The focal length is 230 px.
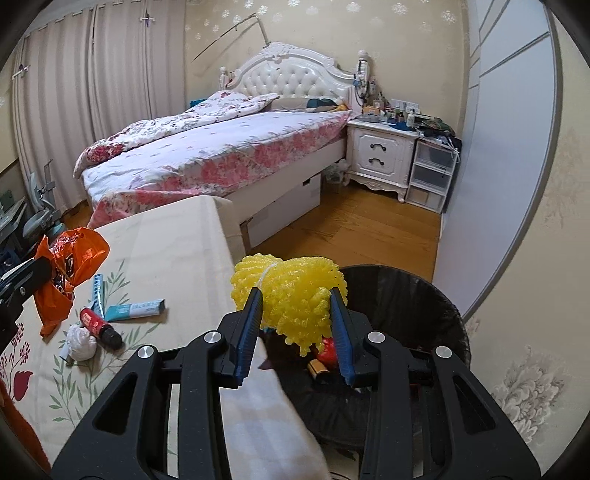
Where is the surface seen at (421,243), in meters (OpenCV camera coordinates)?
(0.773, 0.031, 1.250)

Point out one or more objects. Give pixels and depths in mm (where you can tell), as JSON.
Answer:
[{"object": "black-lined trash bin", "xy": [424, 295], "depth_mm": 301}, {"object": "yellow foam net", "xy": [295, 295]}]

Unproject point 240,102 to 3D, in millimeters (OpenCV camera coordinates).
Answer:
(-547, -1342, 1918)

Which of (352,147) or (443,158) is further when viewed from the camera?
(352,147)

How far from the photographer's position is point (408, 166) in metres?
1.47

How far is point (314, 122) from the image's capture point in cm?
126.5

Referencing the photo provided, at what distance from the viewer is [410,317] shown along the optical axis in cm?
31.3

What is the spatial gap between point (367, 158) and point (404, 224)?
1.882 ft

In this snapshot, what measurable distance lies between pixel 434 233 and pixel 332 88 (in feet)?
4.90

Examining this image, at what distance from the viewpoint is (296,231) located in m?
1.36

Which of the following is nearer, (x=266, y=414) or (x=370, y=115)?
(x=266, y=414)

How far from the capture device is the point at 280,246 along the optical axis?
4.146 feet

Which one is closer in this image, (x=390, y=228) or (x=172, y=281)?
(x=172, y=281)

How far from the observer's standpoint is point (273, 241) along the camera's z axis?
4.236 feet

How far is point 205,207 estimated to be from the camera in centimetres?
37.4

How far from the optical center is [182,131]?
1.24m

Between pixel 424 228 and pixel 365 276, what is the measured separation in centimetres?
128.1

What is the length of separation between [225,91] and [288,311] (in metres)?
2.76
